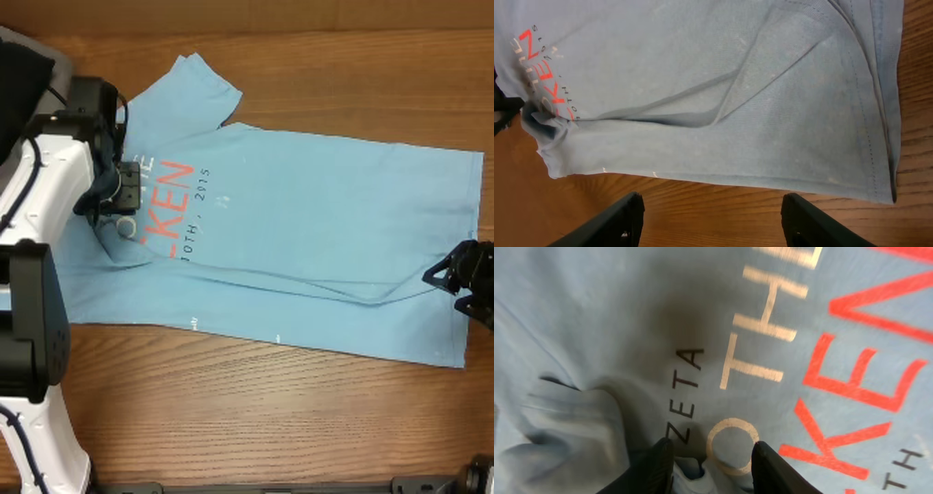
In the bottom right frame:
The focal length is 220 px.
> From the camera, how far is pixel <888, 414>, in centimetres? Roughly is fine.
12cm
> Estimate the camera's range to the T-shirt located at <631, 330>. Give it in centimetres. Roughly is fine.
12cm
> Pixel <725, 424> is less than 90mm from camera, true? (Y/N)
N
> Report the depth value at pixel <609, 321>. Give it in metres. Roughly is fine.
0.12m
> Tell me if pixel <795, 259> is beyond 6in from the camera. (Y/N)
N
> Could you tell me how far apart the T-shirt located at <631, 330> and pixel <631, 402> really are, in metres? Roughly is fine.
0.04m
